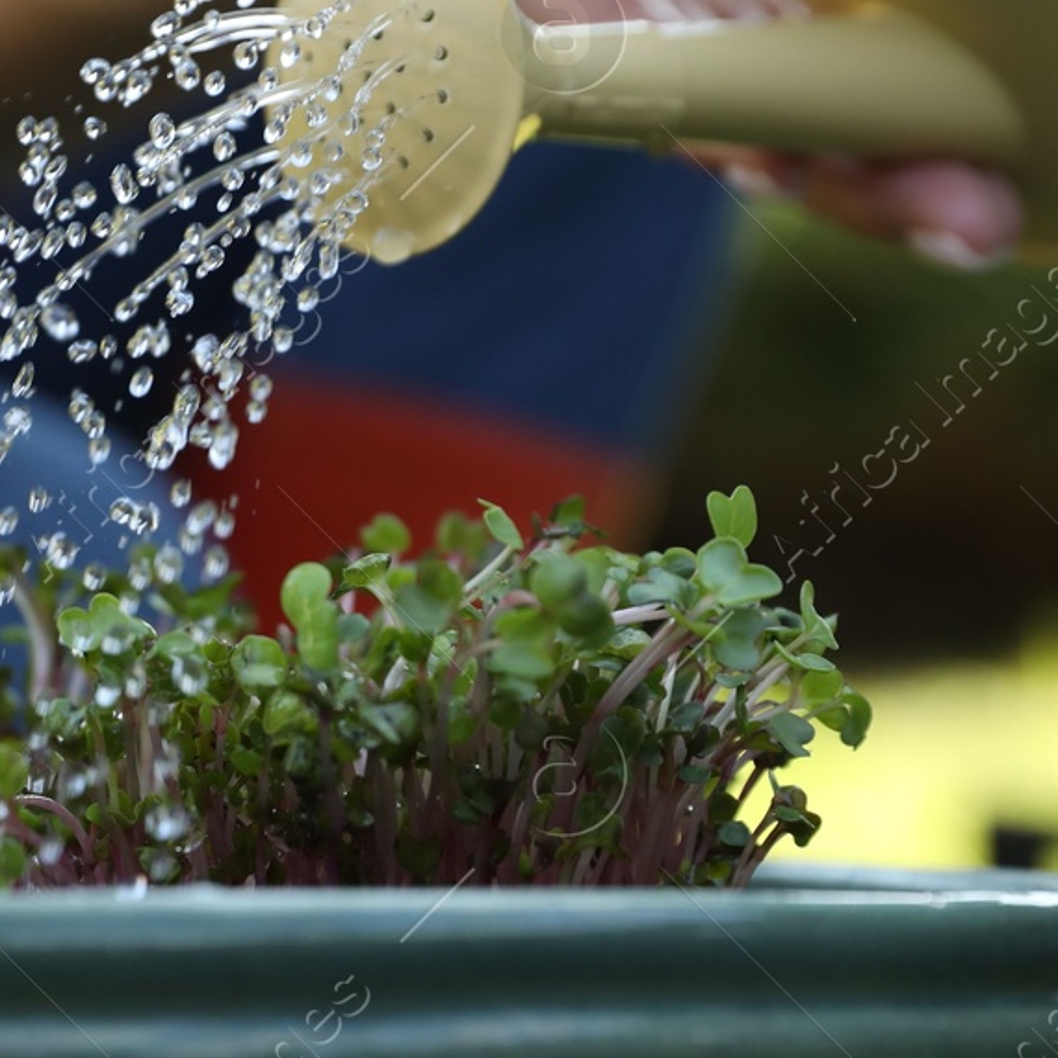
distance camera to the watering can spout at <594, 80>:
84.0 cm
distance camera to the pot rim at <119, 938>:
64.1 cm
distance camera to the point at <641, 836>:
77.0 cm
